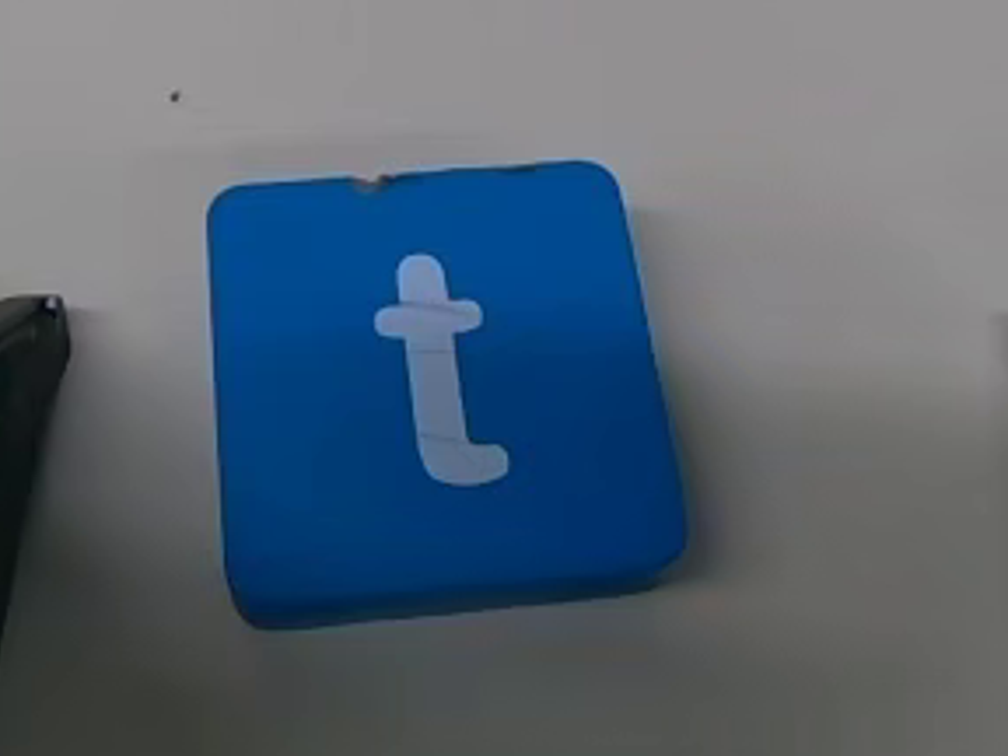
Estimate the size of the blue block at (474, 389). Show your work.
True size: about 3.1 cm
Endpoints: (220, 409), (656, 375)
Size in the image = sqrt((656 - 220)^2 + (409 - 375)^2) = 437 px
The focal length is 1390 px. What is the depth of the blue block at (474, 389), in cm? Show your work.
Depth = focal length * true size / size in the image = 1390 * 3.1 / 437 = 9.9 cm
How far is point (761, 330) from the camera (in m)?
0.11
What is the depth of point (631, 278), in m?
0.10
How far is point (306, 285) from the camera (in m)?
0.10
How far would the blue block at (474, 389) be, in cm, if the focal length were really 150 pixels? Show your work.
Depth = focal length * true size / size in the image = 150 * 3.1 / 437 = 1.1 cm
